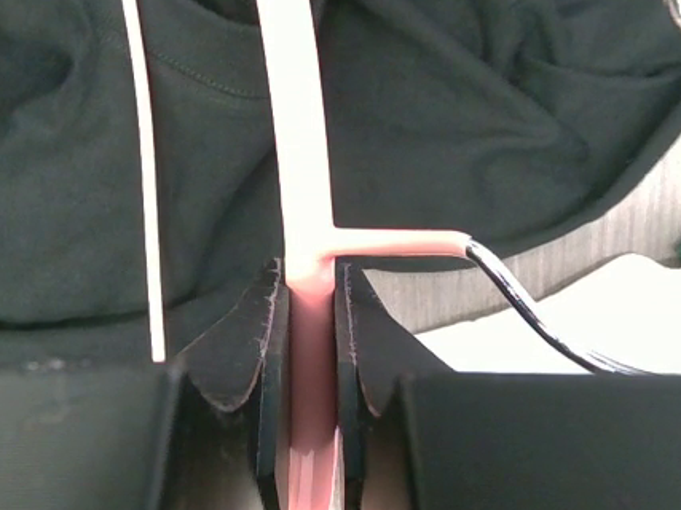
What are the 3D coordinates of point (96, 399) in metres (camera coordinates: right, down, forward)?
(-0.014, 0.008, 0.035)

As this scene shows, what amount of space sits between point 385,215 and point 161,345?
0.340 ft

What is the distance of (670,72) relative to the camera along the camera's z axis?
27.5 centimetres

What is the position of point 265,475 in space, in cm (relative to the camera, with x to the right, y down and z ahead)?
(-0.9, 2.6, 7.7)

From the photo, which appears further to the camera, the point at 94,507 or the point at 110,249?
the point at 110,249

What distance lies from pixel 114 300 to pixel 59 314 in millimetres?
21

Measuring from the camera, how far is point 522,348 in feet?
1.035

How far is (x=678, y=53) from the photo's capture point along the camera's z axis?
0.273m

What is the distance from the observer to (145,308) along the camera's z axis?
242 millimetres

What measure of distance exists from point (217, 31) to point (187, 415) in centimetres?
18.5

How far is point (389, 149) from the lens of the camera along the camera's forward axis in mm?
255

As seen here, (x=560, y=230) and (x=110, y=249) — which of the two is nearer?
(x=110, y=249)

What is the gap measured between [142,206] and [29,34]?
2.85 inches

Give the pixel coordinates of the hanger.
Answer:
(291, 62)

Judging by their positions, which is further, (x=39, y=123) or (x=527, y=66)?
(x=527, y=66)

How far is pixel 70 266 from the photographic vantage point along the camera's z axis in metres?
0.231

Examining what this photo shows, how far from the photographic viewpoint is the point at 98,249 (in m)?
0.230

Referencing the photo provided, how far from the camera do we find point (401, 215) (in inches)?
10.40
